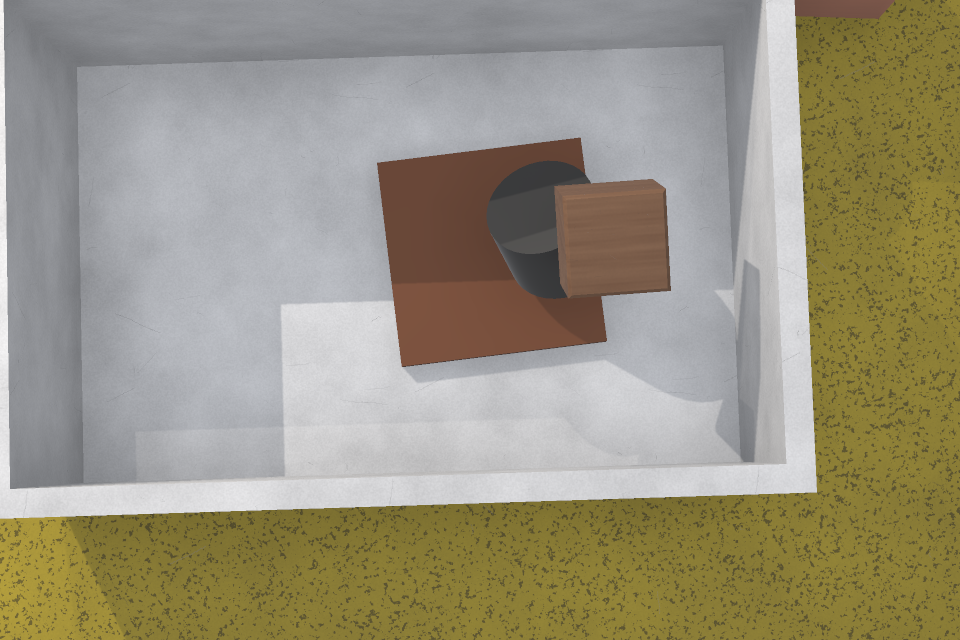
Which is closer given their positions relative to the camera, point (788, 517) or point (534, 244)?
point (534, 244)

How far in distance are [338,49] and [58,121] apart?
12.0 cm

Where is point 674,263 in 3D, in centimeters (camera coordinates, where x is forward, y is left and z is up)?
(76.5, -8.3, 2.4)

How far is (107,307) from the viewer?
0.765 m

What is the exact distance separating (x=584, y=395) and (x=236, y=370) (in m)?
0.149

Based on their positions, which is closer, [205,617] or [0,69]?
[0,69]

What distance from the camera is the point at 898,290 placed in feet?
2.514

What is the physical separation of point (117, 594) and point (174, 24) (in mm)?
242

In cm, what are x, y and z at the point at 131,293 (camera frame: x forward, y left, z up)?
(76.5, 14.9, 1.1)

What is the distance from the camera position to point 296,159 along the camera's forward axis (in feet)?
2.522

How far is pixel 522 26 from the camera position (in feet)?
2.377

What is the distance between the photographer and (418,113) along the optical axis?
0.770 metres

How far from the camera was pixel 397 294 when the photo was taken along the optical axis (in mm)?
757

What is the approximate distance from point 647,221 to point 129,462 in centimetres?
25.1

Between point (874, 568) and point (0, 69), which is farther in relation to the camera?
point (874, 568)

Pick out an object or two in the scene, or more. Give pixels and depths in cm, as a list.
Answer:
- cube [612, 238]: 66.6 cm

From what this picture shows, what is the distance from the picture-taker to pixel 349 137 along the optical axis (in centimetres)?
76.9

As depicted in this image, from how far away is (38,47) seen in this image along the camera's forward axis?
70.5 cm
